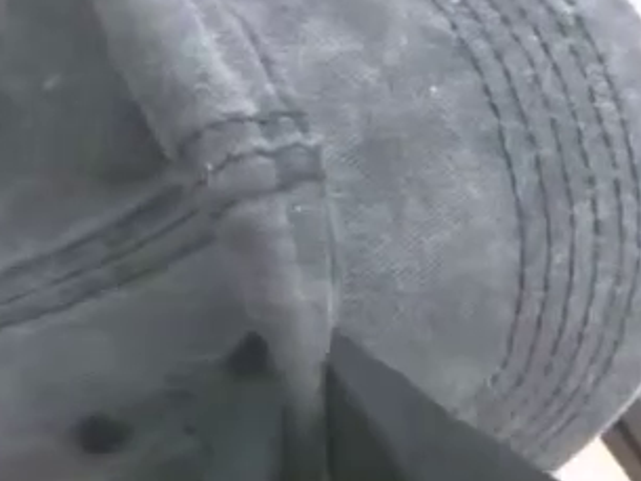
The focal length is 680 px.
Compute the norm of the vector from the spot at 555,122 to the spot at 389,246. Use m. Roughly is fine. It comes to 0.04 metres.
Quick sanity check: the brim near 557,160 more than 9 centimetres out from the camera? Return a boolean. true
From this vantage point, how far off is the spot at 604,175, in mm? Depth: 130 millimetres.
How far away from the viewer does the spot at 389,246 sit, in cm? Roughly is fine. The spot at 389,246 sits about 11 centimetres away.
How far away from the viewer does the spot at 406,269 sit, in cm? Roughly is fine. Approximately 11 centimetres.
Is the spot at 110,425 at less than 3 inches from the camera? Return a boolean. false
